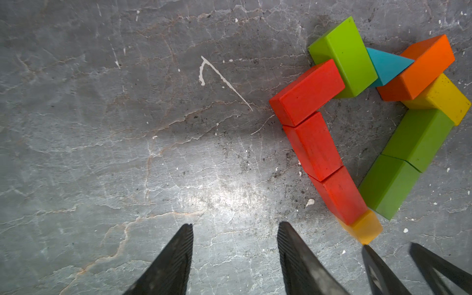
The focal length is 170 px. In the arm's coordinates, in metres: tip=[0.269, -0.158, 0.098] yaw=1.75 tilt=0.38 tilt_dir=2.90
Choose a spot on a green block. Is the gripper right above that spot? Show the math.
Green block: at (340, 45)
Going straight down, the gripper lands at: (222, 182)
Offset right in the picture ≈ 0.102 m
Offset up in the picture ≈ 0.124 m
Picture right, in the arm's axes = (cos(yaw), sin(yaw)) = (cos(1.75), sin(1.75)) = (-0.178, 0.984)
Picture up, in the arm's axes = (-sin(yaw), cos(yaw)) = (-0.984, -0.178)
Move = offset right * picture right + offset up * picture up = 0.102 * (-0.178, 0.984) + 0.124 * (-0.984, -0.178) = (-0.140, 0.078) m
New position = tip + move = (0.269, -0.158) + (-0.140, 0.078) = (0.129, -0.080) m
Distance to move = sqrt((-0.140)^2 + 0.078^2) = 0.160 m
Lined up (within 0.02 m)? 0.160 >= 0.02, so no
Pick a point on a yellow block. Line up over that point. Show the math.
Yellow block: at (366, 228)
Going straight down, the gripper lands at: (222, 182)
Offset right in the picture ≈ 0.151 m
Offset up in the picture ≈ -0.045 m
Picture right, in the arm's axes = (cos(yaw), sin(yaw)) = (cos(1.75), sin(1.75)) = (-0.178, 0.984)
Picture up, in the arm's axes = (-sin(yaw), cos(yaw)) = (-0.984, -0.178)
Move = offset right * picture right + offset up * picture up = 0.151 * (-0.178, 0.984) + (-0.045) * (-0.984, -0.178) = (0.017, 0.157) m
New position = tip + move = (0.269, -0.158) + (0.017, 0.157) = (0.286, -0.001) m
Distance to move = sqrt(0.017^2 + 0.157^2) = 0.158 m
Lined up before the move (within 0.02 m)? 0.158 >= 0.02, so no
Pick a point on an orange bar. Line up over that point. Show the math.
Orange bar: at (395, 92)
Going straight down, the gripper lands at: (222, 182)
Offset right in the picture ≈ 0.182 m
Offset up in the picture ≈ 0.090 m
Picture right, in the arm's axes = (cos(yaw), sin(yaw)) = (cos(1.75), sin(1.75)) = (-0.178, 0.984)
Picture up, in the arm's axes = (-sin(yaw), cos(yaw)) = (-0.984, -0.178)
Move = offset right * picture right + offset up * picture up = 0.182 * (-0.178, 0.984) + 0.090 * (-0.984, -0.178) = (-0.121, 0.163) m
New position = tip + move = (0.269, -0.158) + (-0.121, 0.163) = (0.148, 0.005) m
Distance to move = sqrt((-0.121)^2 + 0.163^2) = 0.203 m
Lined up before the move (within 0.02 m)? 0.203 >= 0.02, so no
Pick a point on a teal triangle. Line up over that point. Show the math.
Teal triangle: at (390, 64)
Going straight down, the gripper lands at: (222, 182)
Offset right in the picture ≈ 0.157 m
Offset up in the picture ≈ 0.112 m
Picture right, in the arm's axes = (cos(yaw), sin(yaw)) = (cos(1.75), sin(1.75)) = (-0.178, 0.984)
Picture up, in the arm's axes = (-sin(yaw), cos(yaw)) = (-0.984, -0.178)
Move = offset right * picture right + offset up * picture up = 0.157 * (-0.178, 0.984) + 0.112 * (-0.984, -0.178) = (-0.138, 0.135) m
New position = tip + move = (0.269, -0.158) + (-0.138, 0.135) = (0.131, -0.023) m
Distance to move = sqrt((-0.138)^2 + 0.135^2) = 0.193 m
Lined up before the move (within 0.02 m)? 0.193 >= 0.02, so no
